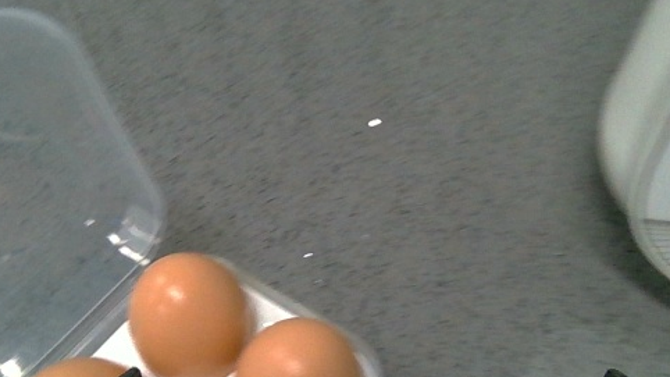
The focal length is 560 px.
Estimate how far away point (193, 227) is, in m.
0.270
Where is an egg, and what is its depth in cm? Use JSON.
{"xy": [186, 316], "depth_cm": 17.4}
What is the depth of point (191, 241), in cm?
26.5
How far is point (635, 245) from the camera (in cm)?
24.0
